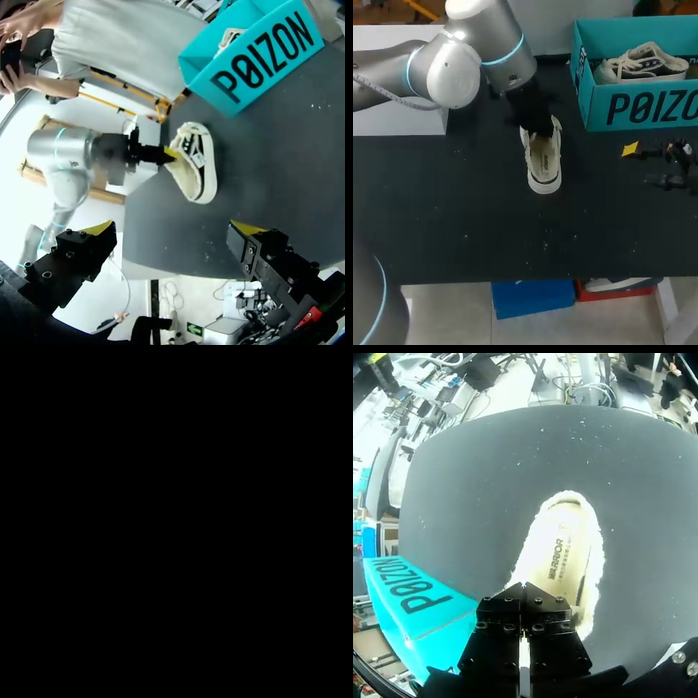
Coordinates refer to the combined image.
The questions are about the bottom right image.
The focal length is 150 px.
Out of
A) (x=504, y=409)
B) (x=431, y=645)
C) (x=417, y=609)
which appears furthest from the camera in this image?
(x=504, y=409)

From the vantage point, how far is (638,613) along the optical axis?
14.3 centimetres

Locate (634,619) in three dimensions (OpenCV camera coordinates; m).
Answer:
(0.159, 0.134, 0.144)

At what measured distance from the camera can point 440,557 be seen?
289mm

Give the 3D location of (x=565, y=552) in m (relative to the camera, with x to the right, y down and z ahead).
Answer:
(0.039, 0.026, 0.141)

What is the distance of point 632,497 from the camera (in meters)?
0.160

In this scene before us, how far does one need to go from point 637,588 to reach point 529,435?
28.2 cm

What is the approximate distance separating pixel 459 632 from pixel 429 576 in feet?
0.586

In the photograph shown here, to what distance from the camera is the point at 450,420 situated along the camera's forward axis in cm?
134.4

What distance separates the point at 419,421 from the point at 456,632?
10.666 feet

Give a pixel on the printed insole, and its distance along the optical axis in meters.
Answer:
(565, 557), 0.139 meters

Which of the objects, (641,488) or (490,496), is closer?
(641,488)

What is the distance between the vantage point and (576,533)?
141 millimetres

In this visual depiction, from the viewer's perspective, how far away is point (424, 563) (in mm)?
319

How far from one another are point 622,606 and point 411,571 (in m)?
0.449

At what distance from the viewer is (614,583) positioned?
0.164 m

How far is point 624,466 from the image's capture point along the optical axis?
0.539ft

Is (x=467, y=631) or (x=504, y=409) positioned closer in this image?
(x=467, y=631)
